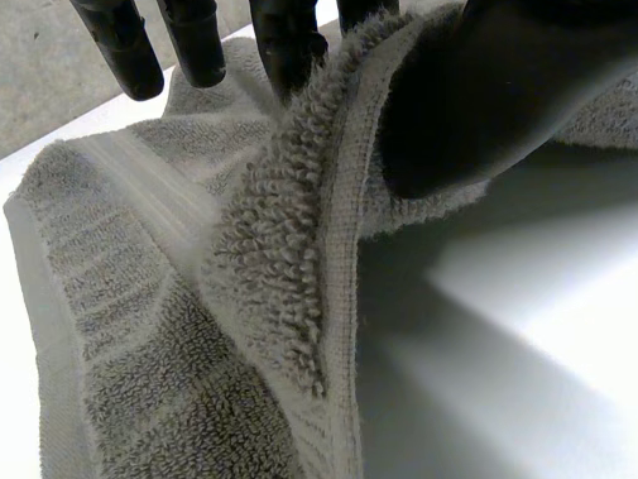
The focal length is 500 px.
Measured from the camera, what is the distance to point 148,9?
0.636 meters

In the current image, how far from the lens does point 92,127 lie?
1.952 feet

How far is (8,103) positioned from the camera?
1.995ft

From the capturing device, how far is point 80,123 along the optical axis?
62.5 centimetres

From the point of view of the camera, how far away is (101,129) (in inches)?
22.67
